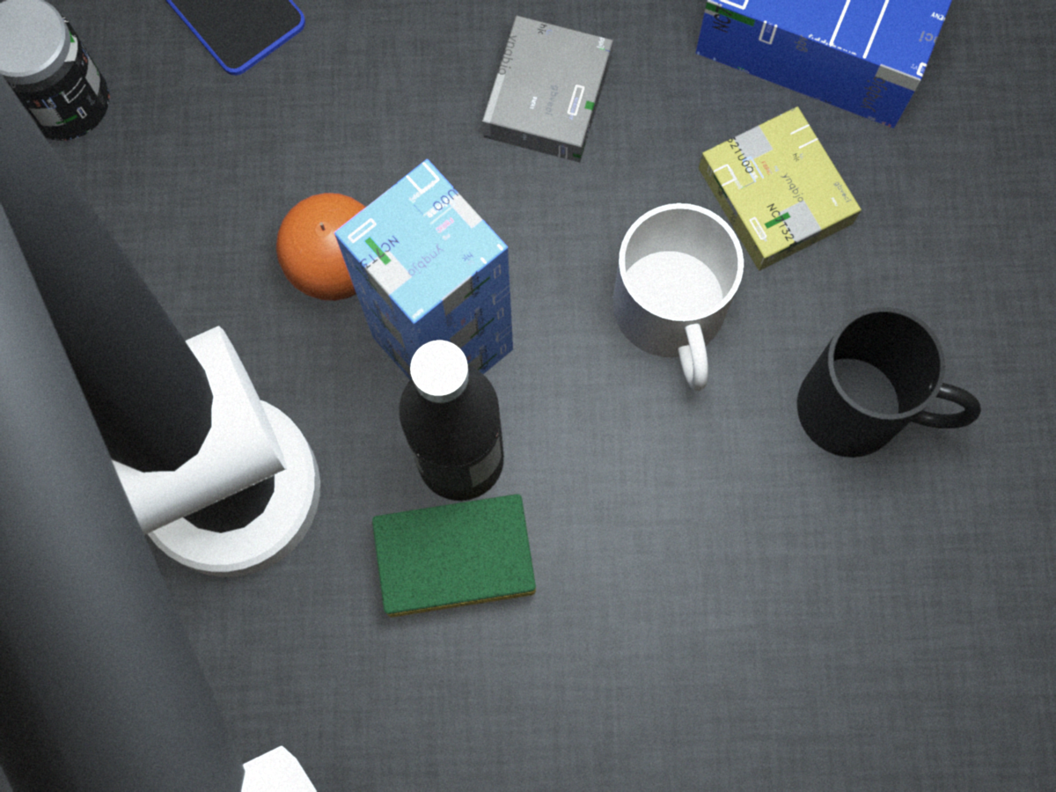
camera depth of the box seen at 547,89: 104.0 centimeters
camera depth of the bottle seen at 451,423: 83.0 centimeters
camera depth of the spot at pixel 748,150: 102.8 centimeters
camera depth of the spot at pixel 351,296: 100.7 centimeters
